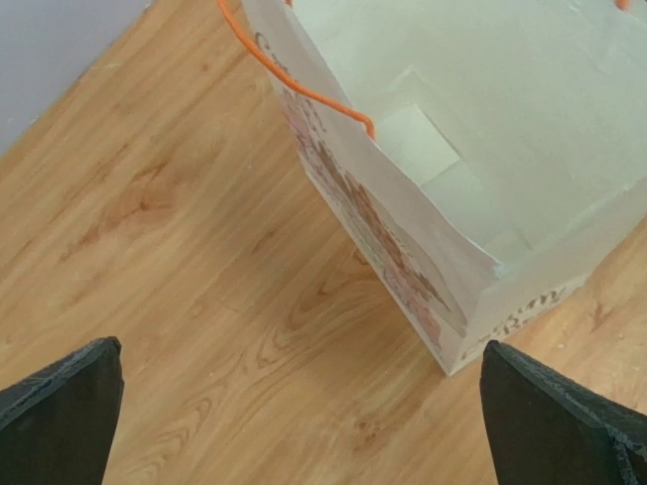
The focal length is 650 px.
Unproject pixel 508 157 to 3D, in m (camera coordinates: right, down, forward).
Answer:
(0.123, -0.056, 0.437)

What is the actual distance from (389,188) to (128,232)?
352 mm

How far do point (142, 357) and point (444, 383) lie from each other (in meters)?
0.247

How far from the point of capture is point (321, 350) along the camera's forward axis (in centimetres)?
50.9

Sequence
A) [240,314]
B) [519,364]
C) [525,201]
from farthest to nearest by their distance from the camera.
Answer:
[240,314] > [525,201] > [519,364]

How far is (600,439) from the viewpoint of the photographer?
0.090 meters

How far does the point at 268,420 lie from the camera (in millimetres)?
497

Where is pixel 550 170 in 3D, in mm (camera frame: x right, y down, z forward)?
(136, -43, 396)

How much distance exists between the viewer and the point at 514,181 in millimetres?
446

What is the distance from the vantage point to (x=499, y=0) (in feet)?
1.140

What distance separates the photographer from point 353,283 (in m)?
0.523

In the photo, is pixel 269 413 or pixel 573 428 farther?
pixel 269 413

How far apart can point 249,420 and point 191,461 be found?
0.187 ft

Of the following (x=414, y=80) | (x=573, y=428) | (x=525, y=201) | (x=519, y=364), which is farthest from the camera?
(x=414, y=80)

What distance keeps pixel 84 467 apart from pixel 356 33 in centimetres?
36.1

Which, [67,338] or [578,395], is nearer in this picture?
[578,395]

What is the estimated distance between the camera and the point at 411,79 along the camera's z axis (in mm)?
493

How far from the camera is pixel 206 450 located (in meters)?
0.497

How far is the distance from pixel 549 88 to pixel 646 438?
0.294 metres

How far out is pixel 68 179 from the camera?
59.3 cm

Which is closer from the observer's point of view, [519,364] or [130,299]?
[519,364]

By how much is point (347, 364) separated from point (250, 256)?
0.404ft

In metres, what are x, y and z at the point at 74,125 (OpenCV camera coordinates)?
(-0.237, -0.111, 0.610)
